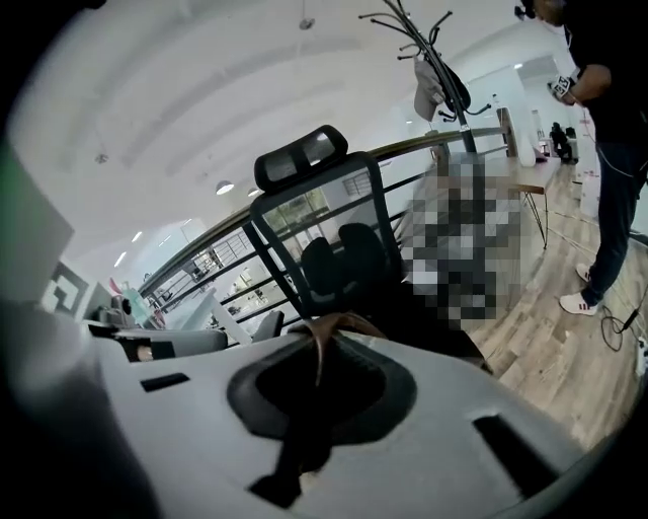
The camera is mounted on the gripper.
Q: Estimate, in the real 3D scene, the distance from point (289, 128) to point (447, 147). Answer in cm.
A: I'd say 411.9 centimetres.
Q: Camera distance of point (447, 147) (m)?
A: 0.750 metres, roughly.
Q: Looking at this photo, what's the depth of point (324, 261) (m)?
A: I'd estimate 0.573 metres.
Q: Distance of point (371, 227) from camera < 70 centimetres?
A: Yes.
